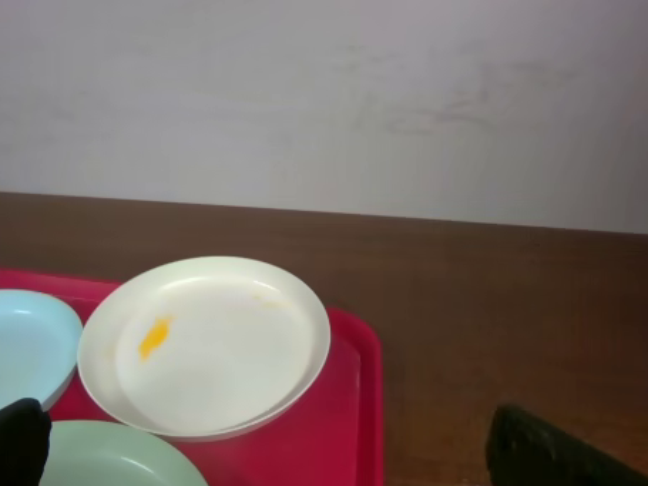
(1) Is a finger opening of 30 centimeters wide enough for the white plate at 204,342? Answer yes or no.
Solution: yes
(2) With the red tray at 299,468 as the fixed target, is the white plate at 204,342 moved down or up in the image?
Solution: down
